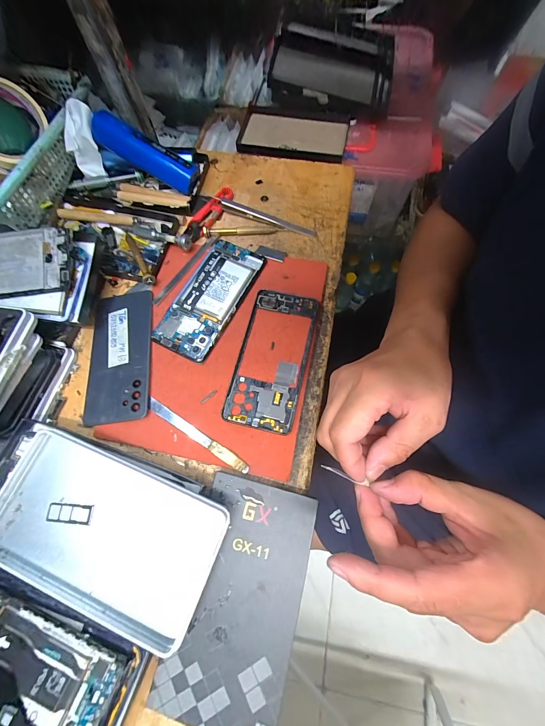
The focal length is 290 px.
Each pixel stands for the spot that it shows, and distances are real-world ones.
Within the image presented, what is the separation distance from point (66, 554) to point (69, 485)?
0.051m

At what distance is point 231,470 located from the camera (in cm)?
28.0

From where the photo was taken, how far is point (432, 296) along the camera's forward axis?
0.884ft

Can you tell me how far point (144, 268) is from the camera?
1.110 feet

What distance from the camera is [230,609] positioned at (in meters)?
0.229

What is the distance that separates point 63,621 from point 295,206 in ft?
1.572

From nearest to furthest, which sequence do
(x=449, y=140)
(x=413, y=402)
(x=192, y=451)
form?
1. (x=413, y=402)
2. (x=192, y=451)
3. (x=449, y=140)

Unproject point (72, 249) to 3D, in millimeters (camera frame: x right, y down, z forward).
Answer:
(-210, -120, 301)

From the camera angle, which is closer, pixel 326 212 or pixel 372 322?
pixel 326 212

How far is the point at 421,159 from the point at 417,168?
0.022 metres

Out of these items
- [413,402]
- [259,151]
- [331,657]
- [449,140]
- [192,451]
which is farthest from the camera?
[331,657]

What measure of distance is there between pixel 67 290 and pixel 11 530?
22.1 centimetres

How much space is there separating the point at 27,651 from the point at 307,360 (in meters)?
0.314

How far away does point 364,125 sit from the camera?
0.464 m

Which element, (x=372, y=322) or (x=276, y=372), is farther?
(x=372, y=322)

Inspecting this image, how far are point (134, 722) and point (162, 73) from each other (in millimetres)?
924

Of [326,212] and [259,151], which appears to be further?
[259,151]

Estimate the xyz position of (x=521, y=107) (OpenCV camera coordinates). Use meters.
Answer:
(0.205, -0.210, 0.236)

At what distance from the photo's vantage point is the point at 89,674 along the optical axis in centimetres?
19.9

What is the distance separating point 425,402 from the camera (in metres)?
0.208

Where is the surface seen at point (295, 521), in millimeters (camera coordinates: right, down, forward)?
(20, 139, 250)

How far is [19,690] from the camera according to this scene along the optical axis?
19.1 centimetres

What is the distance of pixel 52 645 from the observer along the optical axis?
0.205m
